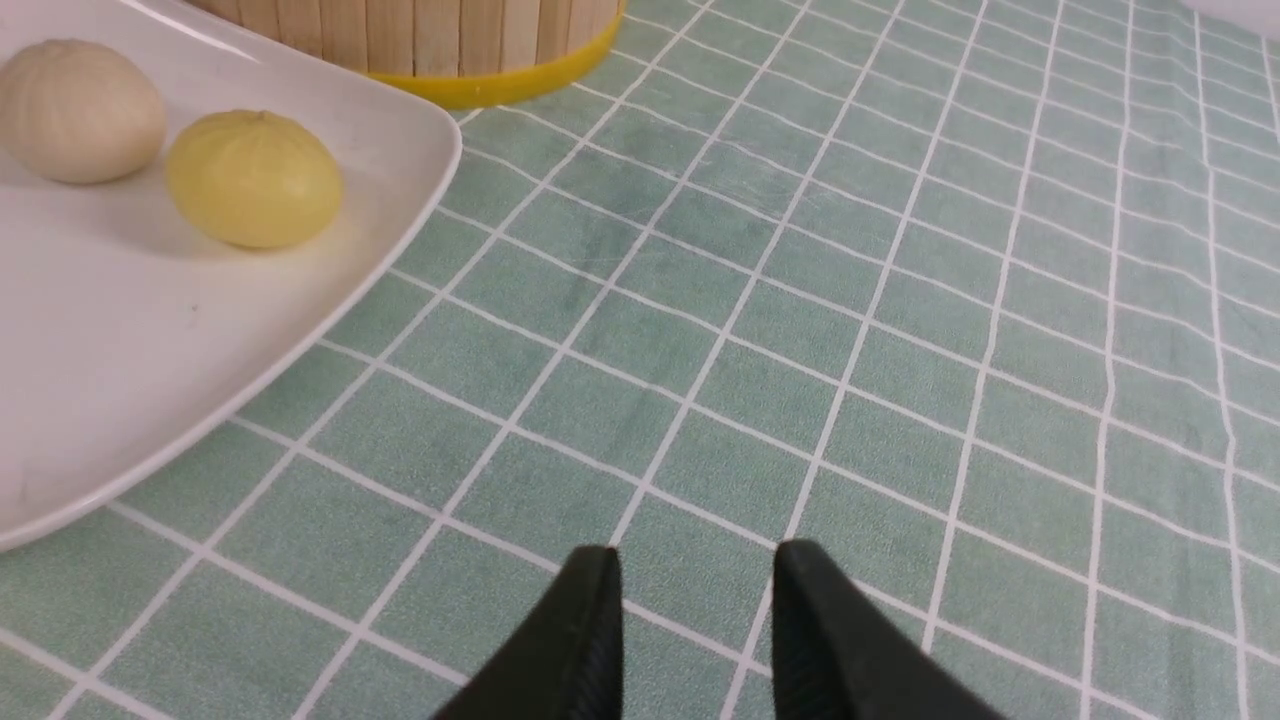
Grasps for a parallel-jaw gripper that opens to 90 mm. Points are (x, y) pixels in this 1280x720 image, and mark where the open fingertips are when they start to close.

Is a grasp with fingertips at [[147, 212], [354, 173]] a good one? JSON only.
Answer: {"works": true}

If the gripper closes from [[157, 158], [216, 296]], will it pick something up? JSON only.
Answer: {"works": false, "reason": "slips"}

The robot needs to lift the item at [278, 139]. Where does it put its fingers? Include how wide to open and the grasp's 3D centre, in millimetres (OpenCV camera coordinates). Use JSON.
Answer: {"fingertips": [[115, 220], [391, 187]], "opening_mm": 89, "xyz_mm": [-139, -60, 317]}

